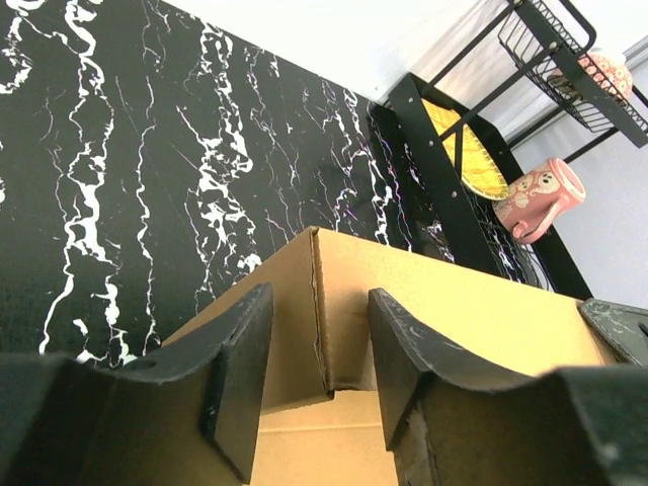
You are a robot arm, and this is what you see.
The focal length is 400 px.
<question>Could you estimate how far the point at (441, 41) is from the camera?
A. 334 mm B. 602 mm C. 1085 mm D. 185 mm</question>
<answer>B. 602 mm</answer>
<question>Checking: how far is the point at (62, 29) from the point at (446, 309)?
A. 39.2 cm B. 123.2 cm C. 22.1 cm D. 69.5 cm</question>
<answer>A. 39.2 cm</answer>
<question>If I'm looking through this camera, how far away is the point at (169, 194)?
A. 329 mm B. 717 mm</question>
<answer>A. 329 mm</answer>
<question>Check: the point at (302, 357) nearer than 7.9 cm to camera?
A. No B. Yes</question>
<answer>A. No</answer>
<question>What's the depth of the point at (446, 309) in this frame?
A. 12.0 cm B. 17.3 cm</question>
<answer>B. 17.3 cm</answer>
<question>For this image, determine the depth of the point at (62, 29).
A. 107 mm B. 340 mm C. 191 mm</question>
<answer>B. 340 mm</answer>
